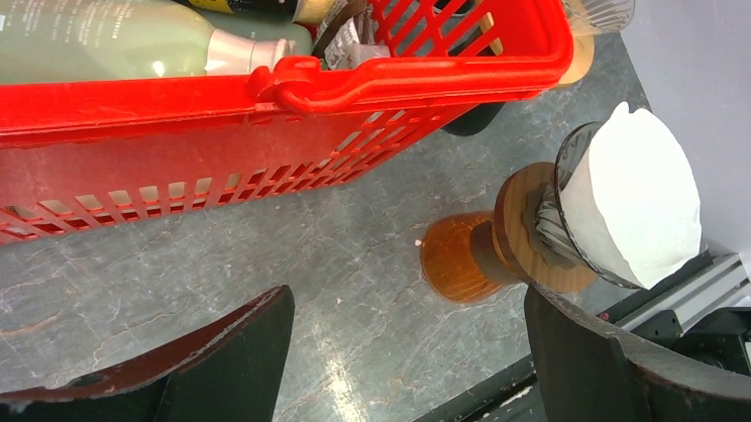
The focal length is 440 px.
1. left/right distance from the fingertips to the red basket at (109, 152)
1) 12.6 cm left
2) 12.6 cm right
1
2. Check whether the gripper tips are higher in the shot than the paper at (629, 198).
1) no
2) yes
1
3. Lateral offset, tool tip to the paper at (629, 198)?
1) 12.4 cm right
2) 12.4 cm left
1
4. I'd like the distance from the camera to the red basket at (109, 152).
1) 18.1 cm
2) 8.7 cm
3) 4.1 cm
1
